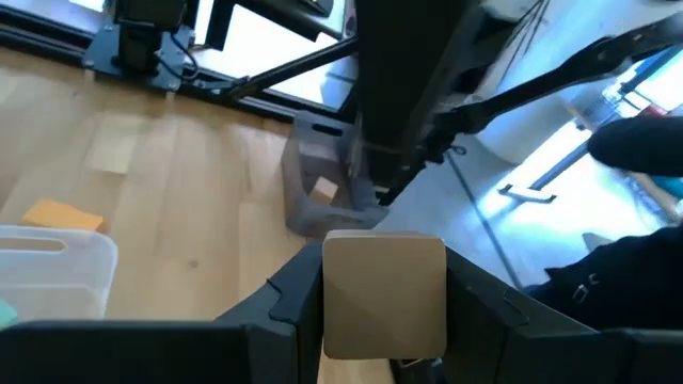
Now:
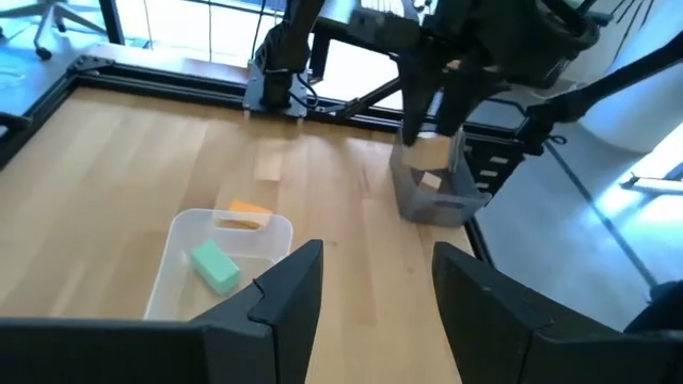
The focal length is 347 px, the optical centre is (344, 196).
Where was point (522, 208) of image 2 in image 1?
[417, 207]
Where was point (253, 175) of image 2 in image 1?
[85, 163]
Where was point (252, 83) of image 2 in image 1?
[103, 34]
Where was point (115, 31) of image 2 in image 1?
out of view
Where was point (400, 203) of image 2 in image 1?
[288, 211]
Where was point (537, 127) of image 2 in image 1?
[439, 136]
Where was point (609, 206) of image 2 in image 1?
[489, 209]
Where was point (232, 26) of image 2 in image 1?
out of view
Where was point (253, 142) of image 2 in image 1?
[95, 115]
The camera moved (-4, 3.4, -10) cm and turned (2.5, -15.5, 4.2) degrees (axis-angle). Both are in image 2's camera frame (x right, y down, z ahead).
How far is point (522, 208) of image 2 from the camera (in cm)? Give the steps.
In image 1: (417, 207)
Lens distortion: small
Corrected for the turn = (417, 207) rotated by (-2.5, 15.5, -4.2) degrees = (525, 215)
Parallax in y = 215 - 208 = 7 px, too small to triangulate
Depth by eye ≈ 203.3 cm
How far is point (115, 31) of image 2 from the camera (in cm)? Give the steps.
In image 1: out of view, so can't triangulate
Depth by eye ≈ 144.0 cm
